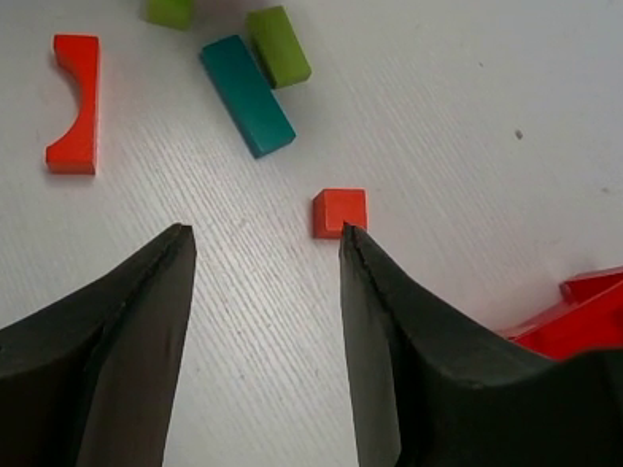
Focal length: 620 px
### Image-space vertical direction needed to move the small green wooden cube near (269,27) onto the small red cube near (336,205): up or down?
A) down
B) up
A

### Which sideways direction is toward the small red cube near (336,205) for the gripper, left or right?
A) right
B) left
A

